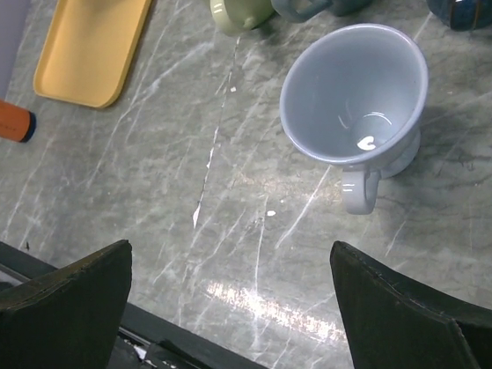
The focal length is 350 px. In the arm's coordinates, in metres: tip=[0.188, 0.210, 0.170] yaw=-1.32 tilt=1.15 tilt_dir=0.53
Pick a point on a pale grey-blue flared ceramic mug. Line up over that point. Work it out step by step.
Pale grey-blue flared ceramic mug: at (353, 99)
Where the gripper would land: (343, 261)
Gap right in the picture ≈ 0.028 m
Gap up in the picture ≈ 0.117 m
Picture right, in the arm's axes = (cos(yaw), sin(yaw)) = (cos(-1.32), sin(-1.32)) = (0.248, -0.969)
Picture up, in the arm's axes = (-sin(yaw), cos(yaw)) = (0.969, 0.248)
Move = gap right · picture right + gap up · picture up = 0.028 · (0.248, -0.969) + 0.117 · (0.969, 0.248) = (0.120, 0.002) m
Goal = tip + move = (0.188, 0.210) + (0.120, 0.002) = (0.308, 0.212) m
Distance to move = √(0.120² + 0.002²) = 0.120 m
Lined up already (within 0.02 m)? 0.120 ≥ 0.02, so no
